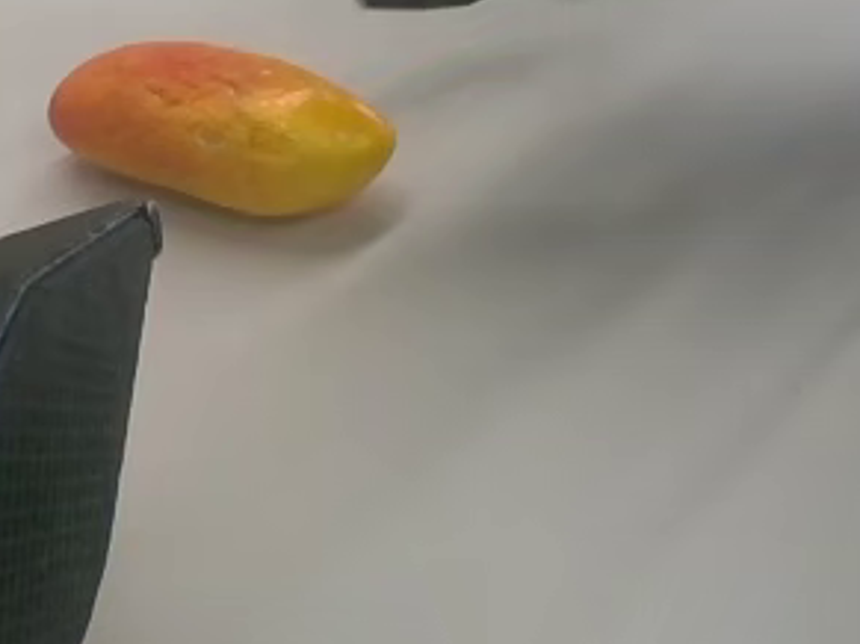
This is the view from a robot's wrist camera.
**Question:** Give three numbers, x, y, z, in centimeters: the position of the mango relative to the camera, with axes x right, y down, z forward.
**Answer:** [-5.6, -0.6, 34.9]

